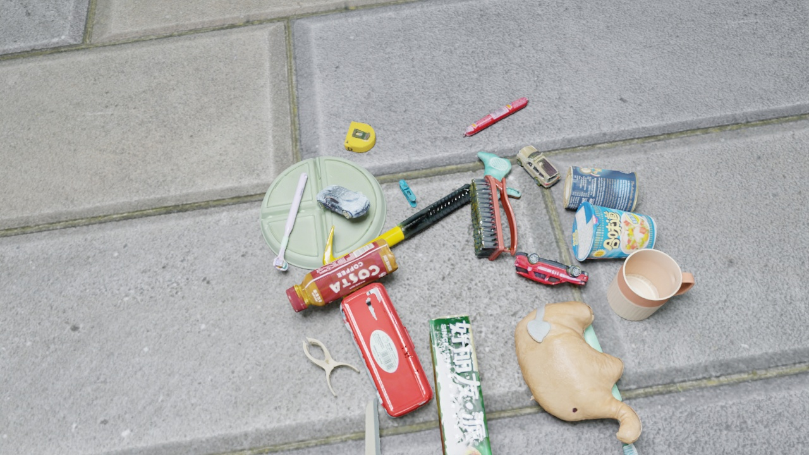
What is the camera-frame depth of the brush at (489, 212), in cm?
98.2
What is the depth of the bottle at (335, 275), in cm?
91.0
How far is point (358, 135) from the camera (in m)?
1.086
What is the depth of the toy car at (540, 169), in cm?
104.8
